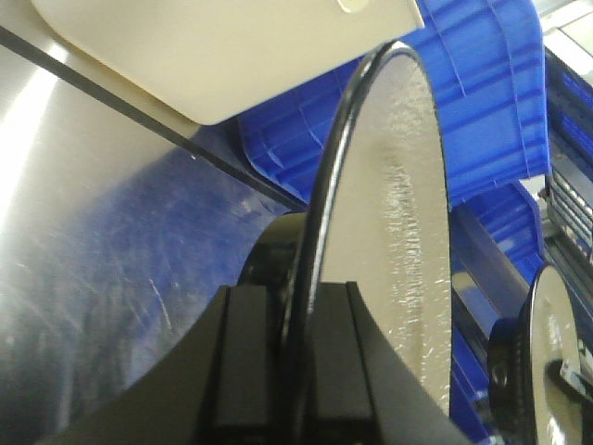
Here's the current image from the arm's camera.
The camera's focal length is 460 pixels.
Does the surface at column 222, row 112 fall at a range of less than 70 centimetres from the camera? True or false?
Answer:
true
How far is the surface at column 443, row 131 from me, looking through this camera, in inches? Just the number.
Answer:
21.5
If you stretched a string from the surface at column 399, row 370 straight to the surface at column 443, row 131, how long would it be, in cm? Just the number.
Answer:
50.8
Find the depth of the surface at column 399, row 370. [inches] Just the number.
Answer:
3.2
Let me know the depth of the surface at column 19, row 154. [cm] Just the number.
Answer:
26.6
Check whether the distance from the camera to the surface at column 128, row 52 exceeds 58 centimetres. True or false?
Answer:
false
